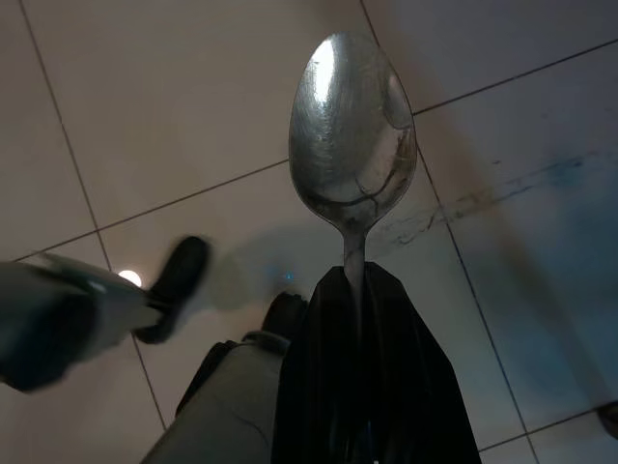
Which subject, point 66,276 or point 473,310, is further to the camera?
point 473,310

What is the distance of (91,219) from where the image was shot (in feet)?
2.361

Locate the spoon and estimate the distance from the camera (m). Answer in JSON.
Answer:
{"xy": [352, 145], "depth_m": 0.117}

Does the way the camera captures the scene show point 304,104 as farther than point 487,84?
No

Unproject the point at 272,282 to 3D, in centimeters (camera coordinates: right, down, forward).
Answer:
(-6.3, 9.4, 69.2)

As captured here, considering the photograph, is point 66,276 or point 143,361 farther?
point 143,361

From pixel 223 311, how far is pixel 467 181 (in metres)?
0.470

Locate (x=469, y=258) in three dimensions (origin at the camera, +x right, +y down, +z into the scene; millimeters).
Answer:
(266, 50, 659)

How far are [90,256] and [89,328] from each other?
0.386 meters

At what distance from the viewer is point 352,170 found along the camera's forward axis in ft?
0.384

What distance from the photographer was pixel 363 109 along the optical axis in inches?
4.51

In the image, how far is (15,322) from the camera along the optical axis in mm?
302

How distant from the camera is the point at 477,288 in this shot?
0.659 metres

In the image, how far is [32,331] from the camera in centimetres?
31.4

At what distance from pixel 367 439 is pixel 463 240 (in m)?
0.645

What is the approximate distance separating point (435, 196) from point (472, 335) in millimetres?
240

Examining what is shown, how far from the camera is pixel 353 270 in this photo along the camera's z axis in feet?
0.322

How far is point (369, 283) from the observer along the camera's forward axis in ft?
0.296
